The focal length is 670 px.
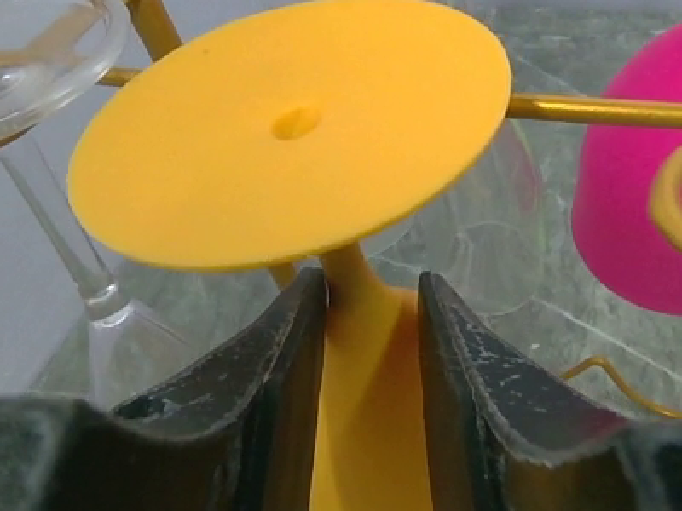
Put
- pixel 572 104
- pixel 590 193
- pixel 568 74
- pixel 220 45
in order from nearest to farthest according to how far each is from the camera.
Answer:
1. pixel 572 104
2. pixel 220 45
3. pixel 590 193
4. pixel 568 74

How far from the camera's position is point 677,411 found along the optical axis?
0.399 m

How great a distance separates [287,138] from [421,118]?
0.025 m

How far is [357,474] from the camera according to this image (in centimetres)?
15.1

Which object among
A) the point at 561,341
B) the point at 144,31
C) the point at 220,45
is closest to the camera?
the point at 220,45

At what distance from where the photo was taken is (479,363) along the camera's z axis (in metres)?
0.093

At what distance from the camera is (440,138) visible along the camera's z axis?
0.328 feet

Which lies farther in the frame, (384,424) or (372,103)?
(384,424)

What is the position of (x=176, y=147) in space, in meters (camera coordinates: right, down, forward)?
(-0.028, -0.019, 0.115)

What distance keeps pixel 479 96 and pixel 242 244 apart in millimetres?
44

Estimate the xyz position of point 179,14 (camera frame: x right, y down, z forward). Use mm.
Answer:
(-145, -218, 596)

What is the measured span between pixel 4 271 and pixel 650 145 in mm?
450

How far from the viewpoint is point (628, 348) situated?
43.2 centimetres

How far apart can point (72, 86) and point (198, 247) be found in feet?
0.201

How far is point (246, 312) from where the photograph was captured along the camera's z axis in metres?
0.525

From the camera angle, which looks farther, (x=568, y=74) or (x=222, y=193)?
(x=568, y=74)

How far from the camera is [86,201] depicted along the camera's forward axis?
4.28 inches

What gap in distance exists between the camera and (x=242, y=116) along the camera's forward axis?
116 millimetres

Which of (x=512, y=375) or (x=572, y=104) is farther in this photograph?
(x=572, y=104)

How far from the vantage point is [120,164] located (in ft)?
0.375

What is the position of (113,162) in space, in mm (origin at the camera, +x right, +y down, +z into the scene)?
(-39, -16, 115)

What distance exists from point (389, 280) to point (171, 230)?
41.8 cm

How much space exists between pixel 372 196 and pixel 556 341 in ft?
1.261
